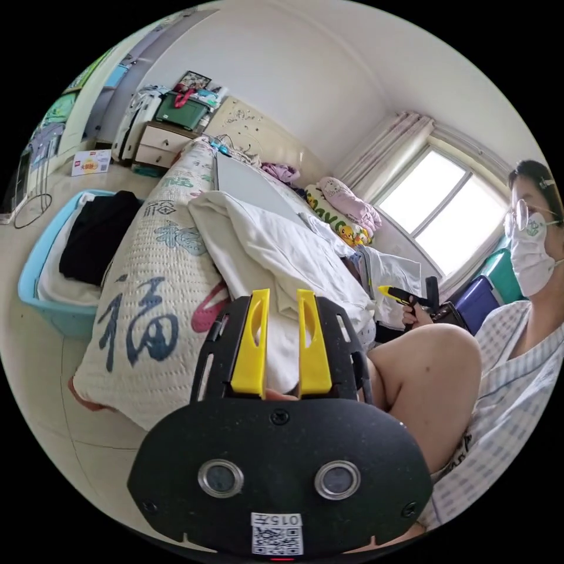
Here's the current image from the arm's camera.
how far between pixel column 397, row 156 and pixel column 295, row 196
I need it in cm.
160.0
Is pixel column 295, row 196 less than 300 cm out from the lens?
Yes.
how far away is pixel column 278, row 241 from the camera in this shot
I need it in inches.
11.7
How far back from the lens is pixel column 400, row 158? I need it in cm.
145.3
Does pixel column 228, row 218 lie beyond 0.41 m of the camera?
No.
